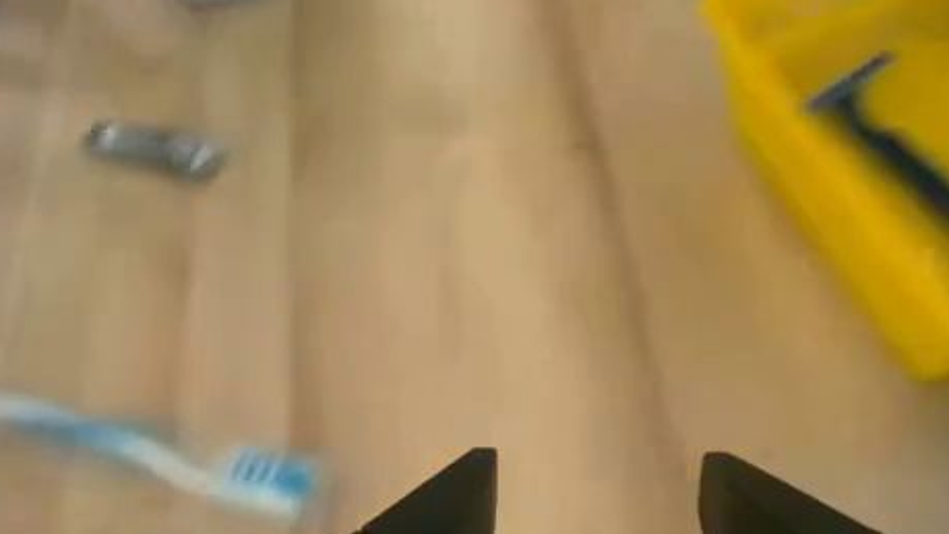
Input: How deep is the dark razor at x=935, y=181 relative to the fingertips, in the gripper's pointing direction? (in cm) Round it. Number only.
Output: 14
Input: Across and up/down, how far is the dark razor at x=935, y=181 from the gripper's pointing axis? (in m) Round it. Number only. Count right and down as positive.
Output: (+0.12, -0.03)
